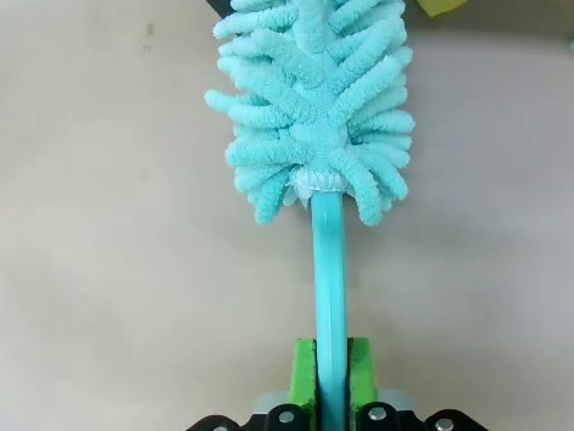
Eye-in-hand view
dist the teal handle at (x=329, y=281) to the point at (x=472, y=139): 12.0 cm
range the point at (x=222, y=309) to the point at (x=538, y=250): 16.3 cm
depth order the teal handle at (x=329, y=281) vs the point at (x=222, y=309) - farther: the point at (x=222, y=309)
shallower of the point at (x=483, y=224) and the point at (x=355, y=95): the point at (x=355, y=95)
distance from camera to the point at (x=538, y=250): 18.4 cm
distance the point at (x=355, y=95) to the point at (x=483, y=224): 11.3 cm
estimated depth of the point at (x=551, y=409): 17.5 cm
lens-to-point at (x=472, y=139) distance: 19.6 cm
